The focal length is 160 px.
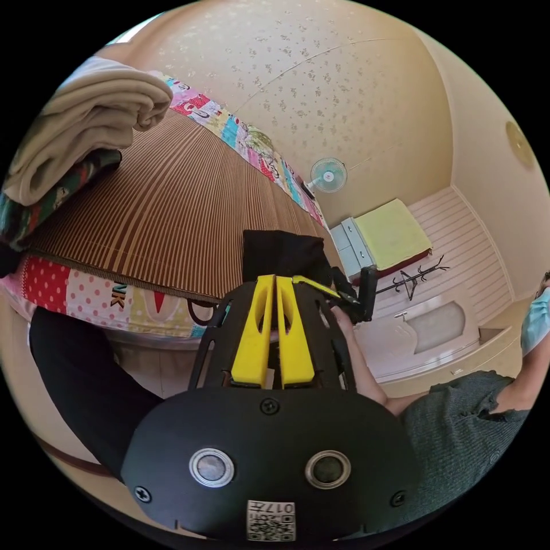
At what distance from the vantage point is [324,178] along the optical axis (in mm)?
1923

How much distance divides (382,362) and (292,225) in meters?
3.40

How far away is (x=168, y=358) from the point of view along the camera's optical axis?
93.0cm

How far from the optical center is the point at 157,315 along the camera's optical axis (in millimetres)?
331

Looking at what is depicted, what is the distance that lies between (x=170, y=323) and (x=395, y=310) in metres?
3.68

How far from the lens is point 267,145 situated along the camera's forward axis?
1461 mm

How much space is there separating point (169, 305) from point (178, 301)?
0.089 feet

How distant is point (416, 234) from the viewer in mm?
2328

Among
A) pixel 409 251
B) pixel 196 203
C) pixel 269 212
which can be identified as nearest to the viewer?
pixel 196 203

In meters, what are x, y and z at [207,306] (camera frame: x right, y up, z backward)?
(-0.198, -0.071, -0.432)

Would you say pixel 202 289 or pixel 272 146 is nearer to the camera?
pixel 202 289

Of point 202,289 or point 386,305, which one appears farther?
point 386,305

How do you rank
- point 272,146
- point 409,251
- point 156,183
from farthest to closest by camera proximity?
point 409,251 → point 272,146 → point 156,183

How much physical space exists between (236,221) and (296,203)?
3.467 feet

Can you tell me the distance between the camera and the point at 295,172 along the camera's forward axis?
7.047ft

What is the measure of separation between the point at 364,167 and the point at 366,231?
129.3cm

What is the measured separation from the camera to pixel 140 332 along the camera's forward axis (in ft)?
1.00

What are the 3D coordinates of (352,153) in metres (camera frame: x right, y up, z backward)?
(1.189, 1.999, -1.882)

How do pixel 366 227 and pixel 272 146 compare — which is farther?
pixel 366 227

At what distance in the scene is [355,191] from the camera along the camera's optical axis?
254.4 cm

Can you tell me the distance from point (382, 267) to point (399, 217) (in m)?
1.13

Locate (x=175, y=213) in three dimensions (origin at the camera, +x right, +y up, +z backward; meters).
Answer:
(-0.330, 0.219, -0.438)

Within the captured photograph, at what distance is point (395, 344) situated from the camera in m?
2.65
